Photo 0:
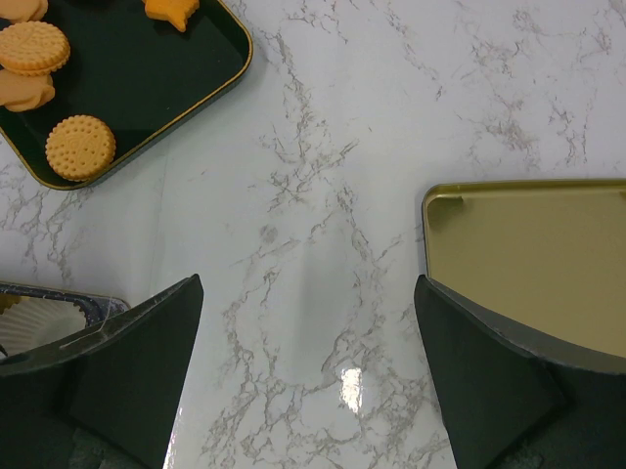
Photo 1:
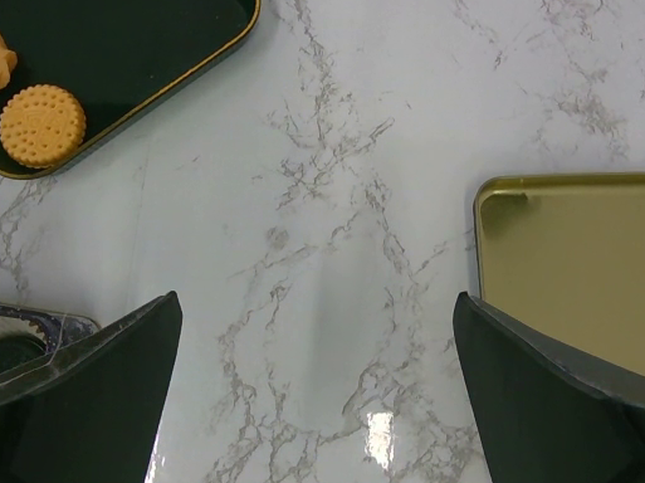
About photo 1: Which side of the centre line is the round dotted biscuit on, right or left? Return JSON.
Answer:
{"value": "left"}
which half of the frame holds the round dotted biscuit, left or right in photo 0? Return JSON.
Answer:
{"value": "left"}
